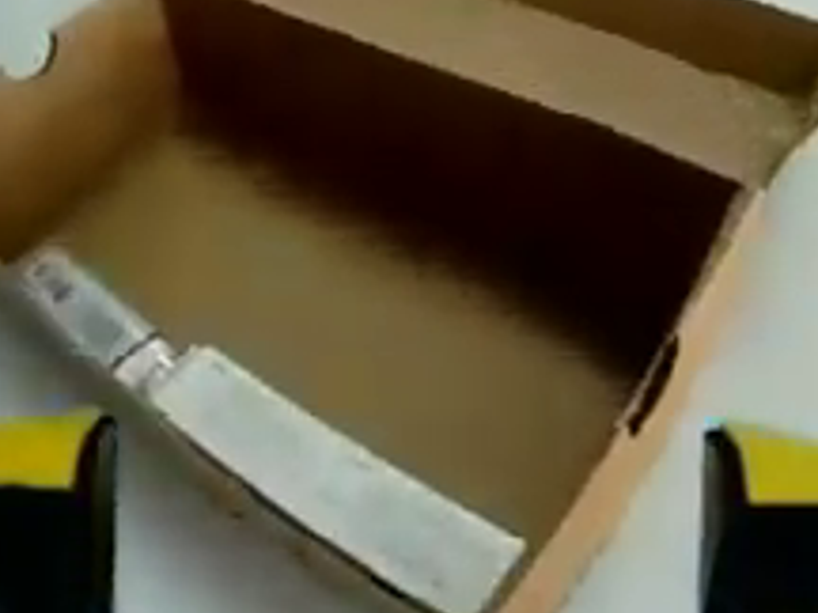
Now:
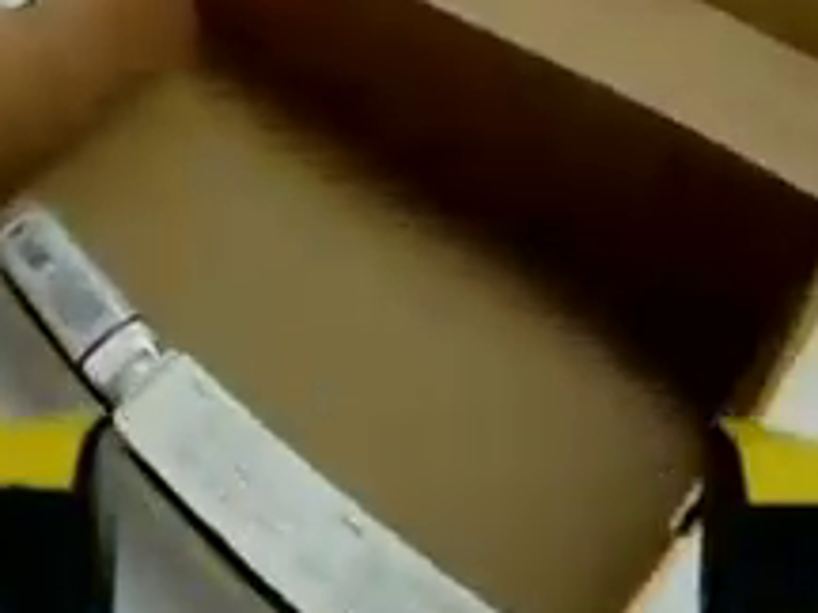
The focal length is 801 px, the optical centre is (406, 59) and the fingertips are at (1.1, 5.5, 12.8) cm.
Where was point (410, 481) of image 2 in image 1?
[406, 427]
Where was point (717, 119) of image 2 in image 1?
[633, 122]
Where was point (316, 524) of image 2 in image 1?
[328, 464]
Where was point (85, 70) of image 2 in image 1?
[89, 128]
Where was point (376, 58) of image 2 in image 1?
[342, 100]
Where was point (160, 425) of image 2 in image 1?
[189, 400]
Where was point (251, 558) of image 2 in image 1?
[273, 493]
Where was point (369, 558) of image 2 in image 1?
[377, 488]
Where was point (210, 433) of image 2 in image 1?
[232, 402]
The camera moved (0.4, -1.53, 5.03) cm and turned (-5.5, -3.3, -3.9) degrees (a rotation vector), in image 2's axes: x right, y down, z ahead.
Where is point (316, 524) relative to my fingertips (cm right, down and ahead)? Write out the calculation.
Match in image 1: (328, 464)
Lens distortion: too large to triangulate
Depth by eye: about 15.4 cm
Right of the camera: about -2.0 cm
Down from the camera: about 10.2 cm
Offset = (right, down, depth) - fingertips = (-2.0, 10.2, 15.4) - (1.1, 5.5, 12.8) = (-3.1, 4.7, 2.6) cm
Is that point where the fingertips would close? no
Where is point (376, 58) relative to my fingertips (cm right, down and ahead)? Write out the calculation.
Match in image 1: (342, 100)
Lens distortion: small
With the camera's turn undone = (342, 100) rotated by (5.5, 3.3, 3.9) degrees = (388, 20)
Disparity in y = 20 - 58 = -38 px
Pixels from centre = 20 - 59 = -39 px
Depth = (focal length * move down - pixels from centre * move ahead) / disparity = (801 * (-1.53) - (-39) * 5.03) / (-38) = (-1225.53 - (-196.17)) / (-38) = -1029.36 / (-38) = 27.1 cm
Right of the camera = (x - centre x) * depth / focal length = (376 - 406) * 27.1 / 801 = -1.0 cm
Down from the camera = (y - centre y) * depth / focal length = (58 - 59) * 27.1 / 801 = 0.0 cm
Offset = (right, down, depth) - fingertips = (-1.0, 0.0, 27.1) - (1.1, 5.5, 12.8) = (-2.1, -5.5, 14.3) cm
Is that point where the fingertips would close? no
